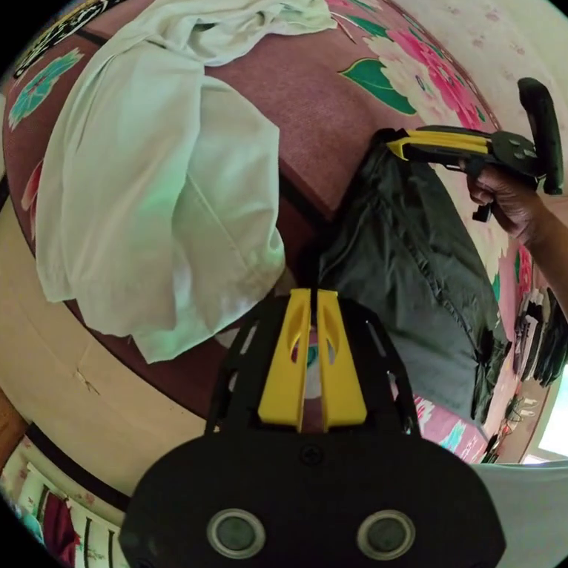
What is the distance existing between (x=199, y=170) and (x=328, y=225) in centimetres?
13.2

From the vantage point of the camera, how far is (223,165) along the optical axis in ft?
0.474

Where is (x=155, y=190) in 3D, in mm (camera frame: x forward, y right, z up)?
(118, -86, 61)

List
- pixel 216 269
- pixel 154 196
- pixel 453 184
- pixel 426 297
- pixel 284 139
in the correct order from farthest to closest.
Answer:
1. pixel 453 184
2. pixel 426 297
3. pixel 284 139
4. pixel 216 269
5. pixel 154 196

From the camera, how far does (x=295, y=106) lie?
198 millimetres

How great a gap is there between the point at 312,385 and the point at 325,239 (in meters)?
0.153

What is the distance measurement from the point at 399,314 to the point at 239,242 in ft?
0.667

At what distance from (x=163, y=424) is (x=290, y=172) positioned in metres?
0.274

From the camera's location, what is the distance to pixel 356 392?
0.064m

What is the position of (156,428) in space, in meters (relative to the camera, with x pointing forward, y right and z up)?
(0.151, -0.129, -0.134)

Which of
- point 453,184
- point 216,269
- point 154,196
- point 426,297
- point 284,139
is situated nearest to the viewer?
point 154,196

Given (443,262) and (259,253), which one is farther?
(443,262)

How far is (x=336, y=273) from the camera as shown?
202mm

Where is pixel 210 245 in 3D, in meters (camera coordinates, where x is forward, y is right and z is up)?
(0.151, -0.055, 0.028)

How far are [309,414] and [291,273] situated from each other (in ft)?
0.507

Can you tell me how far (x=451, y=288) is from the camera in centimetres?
27.8

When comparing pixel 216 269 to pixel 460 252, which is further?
pixel 460 252

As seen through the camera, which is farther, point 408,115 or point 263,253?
point 408,115

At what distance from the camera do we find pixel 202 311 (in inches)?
6.05

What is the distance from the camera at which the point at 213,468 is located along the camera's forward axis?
41 mm

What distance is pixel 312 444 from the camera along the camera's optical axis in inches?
1.80

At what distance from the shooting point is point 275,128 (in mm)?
163

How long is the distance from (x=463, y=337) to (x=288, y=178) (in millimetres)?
404
